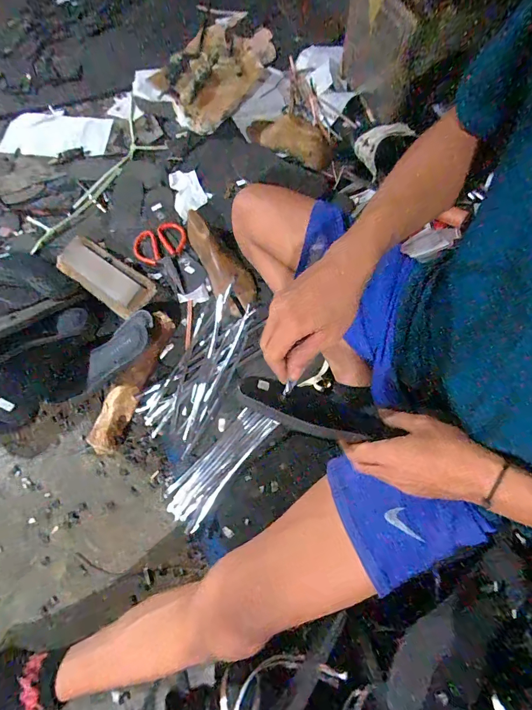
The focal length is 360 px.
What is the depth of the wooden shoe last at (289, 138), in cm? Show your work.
Edge pixels: (252, 122), (332, 159)
Real size ≈ 20.0 cm
Size in pixels = √((332 - 252)² + (159 - 122)²) = 88 px
Depth = focal length · real size / size in pixels = 360 · 20.0 / 88 = 81.8 cm
